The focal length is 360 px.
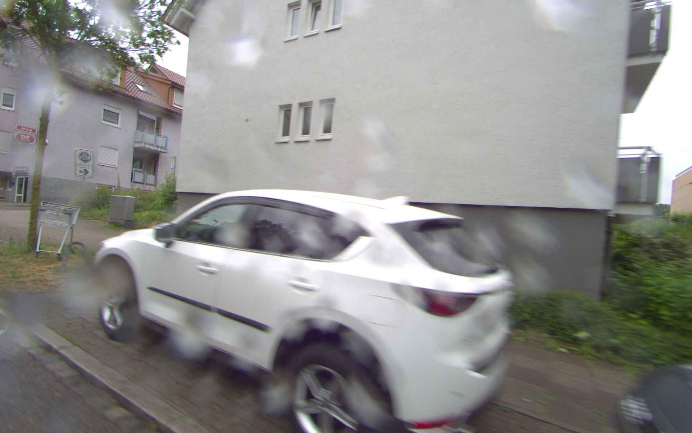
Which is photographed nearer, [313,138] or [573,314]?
[573,314]

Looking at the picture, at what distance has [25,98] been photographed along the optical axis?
22834 millimetres

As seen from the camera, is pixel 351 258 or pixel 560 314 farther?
pixel 560 314

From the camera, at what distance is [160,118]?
28173 mm

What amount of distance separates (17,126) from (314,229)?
26846 mm

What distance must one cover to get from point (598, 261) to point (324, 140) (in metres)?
6.20

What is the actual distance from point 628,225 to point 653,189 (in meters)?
3.34

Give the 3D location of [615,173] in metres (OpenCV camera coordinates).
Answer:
(4.44, -0.83, 5.90)

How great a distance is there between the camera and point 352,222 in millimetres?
2432

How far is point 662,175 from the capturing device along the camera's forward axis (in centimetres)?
625

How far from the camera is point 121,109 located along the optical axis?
83.3ft

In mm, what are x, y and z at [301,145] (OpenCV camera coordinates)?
(-1210, -2011, 9283)

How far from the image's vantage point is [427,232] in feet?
7.48

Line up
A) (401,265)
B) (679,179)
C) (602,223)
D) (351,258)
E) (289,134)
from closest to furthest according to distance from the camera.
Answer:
(401,265) < (351,258) < (602,223) < (289,134) < (679,179)

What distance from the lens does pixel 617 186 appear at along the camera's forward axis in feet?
20.6

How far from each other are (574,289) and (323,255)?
5044 millimetres

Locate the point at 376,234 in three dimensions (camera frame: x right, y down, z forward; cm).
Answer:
(19, 5, 228)

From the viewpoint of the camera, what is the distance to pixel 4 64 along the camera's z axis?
7179 mm

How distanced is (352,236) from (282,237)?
0.56 m

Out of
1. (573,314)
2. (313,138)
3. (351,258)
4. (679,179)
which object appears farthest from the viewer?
(679,179)

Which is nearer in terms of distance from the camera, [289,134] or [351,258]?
[351,258]

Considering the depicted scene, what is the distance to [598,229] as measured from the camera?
6.03 m

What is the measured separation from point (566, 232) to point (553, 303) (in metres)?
1.60
